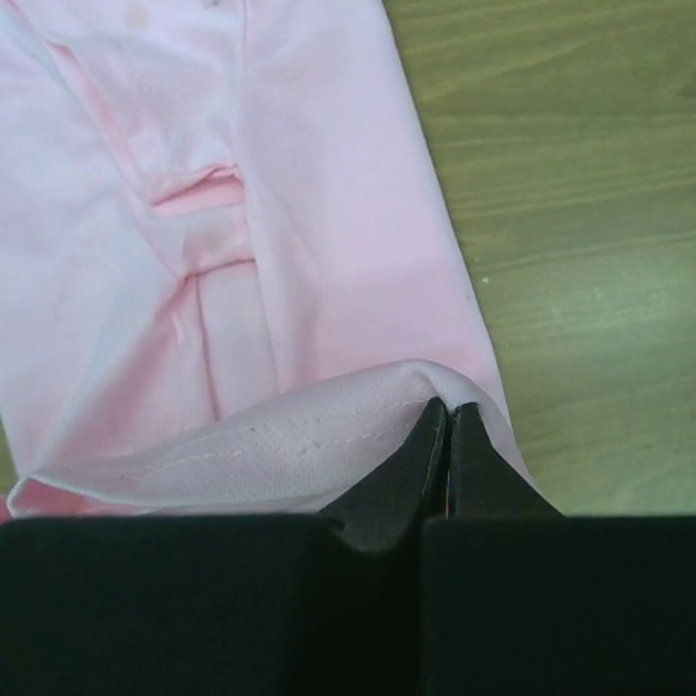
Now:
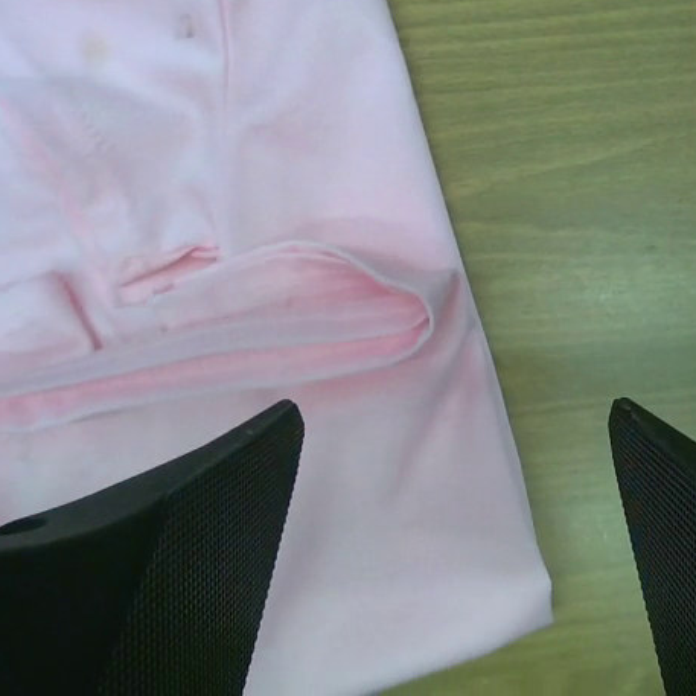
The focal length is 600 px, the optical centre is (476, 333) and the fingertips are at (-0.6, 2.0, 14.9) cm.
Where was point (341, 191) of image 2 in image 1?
[337, 116]
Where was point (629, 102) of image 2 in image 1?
[567, 13]
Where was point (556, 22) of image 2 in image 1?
out of view
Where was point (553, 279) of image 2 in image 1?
[518, 156]
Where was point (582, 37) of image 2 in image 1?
out of view
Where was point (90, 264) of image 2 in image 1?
[131, 185]
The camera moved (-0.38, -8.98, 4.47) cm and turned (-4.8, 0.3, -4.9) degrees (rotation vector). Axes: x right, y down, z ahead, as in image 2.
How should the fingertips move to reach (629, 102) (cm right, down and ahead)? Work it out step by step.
In image 1: (567, 13)
Lens distortion: small
Corrected for the turn = (567, 13) rotated by (4.8, -0.3, 4.9) degrees = (599, -45)
Shift in y = -45 - 102 = -147 px
Pixels from centre = -45 - 333 = -378 px
Depth = (focal length × move down - pixels from centre × move ahead) / shift = (600 × (-8.98) - (-378) × 4.47) / (-147) = (-5388 - (-1689.66)) / (-147) = -3698.34 / (-147) = 25.2 cm
Right of the camera = (x - centre x) × depth / focal length = (629 - 476) × 25.2 / 600 = 6.4 cm
Down from the camera = (y - centre y) × depth / focal length = (102 - 333) × 25.2 / 600 = -9.7 cm
From the fingertips = (right, down, depth) - fingertips = (6.4, -9.7, 25.2) - (-0.6, 2.0, 14.9) = (7.0, -11.7, 10.3) cm
Between the fingers? no
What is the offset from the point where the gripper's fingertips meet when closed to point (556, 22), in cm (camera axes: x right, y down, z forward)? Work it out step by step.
In image 1: out of view, so can't triangulate
Depth by eye ≈ 24.6 cm
Right of the camera ≈ 3.3 cm
Down from the camera ≈ -12.9 cm
From the fingertips = (right, down, depth) - fingertips = (3.3, -12.9, 24.6) - (-0.6, 2.0, 14.9) = (3.9, -14.9, 9.7) cm
Between the fingers? no
